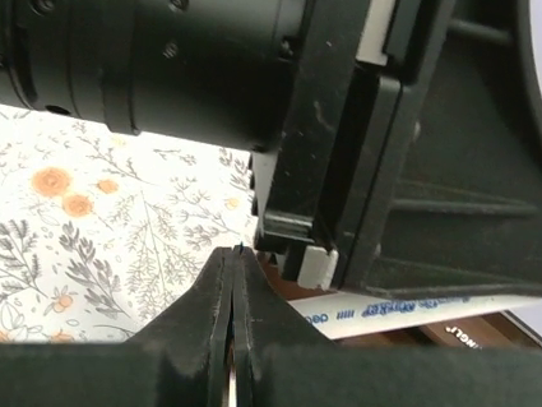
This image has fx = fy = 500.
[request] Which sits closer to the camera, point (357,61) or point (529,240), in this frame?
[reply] Point (357,61).
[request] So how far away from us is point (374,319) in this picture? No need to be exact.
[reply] 6 in.
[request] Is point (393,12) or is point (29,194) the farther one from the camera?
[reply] Point (29,194).
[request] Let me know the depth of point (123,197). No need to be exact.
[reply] 20 in.
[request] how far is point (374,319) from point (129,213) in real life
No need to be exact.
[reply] 15 in.
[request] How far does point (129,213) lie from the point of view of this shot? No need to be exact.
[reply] 19 in.
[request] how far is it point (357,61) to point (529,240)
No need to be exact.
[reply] 3 in.
